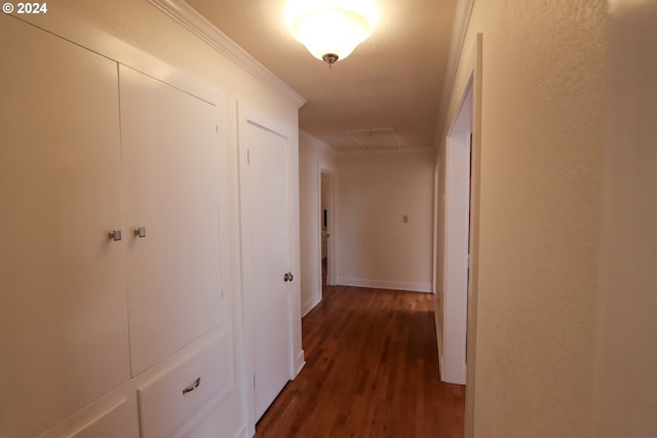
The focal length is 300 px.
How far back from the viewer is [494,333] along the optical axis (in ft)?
2.90

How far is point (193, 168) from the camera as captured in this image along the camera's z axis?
1.42 m

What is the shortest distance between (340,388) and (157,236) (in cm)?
190

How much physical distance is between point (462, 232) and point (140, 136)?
2.17 metres

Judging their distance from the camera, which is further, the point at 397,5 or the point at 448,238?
the point at 448,238

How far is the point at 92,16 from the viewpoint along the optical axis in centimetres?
101

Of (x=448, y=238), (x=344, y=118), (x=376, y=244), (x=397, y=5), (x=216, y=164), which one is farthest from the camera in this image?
(x=376, y=244)

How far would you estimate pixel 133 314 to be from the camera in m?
1.14

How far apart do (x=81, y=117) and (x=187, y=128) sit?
465 mm

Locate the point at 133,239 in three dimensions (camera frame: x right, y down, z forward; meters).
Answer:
(-0.74, 0.08, 1.13)

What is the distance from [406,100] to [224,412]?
8.66 ft

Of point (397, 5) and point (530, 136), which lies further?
point (397, 5)

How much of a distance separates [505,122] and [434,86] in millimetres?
1738

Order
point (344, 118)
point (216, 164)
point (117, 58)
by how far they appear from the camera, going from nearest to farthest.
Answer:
point (117, 58), point (216, 164), point (344, 118)

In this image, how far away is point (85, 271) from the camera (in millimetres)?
968

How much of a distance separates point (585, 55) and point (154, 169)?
1.33m

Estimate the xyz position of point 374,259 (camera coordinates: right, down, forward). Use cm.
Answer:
(80, 70, 521)

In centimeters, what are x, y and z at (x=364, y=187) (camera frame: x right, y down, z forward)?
(63, -55, 519)

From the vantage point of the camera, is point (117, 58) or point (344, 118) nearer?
point (117, 58)

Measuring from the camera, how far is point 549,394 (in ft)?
1.71

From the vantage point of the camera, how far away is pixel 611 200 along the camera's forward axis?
0.36 meters

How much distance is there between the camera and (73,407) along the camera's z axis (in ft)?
3.09

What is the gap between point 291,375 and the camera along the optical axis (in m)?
2.50
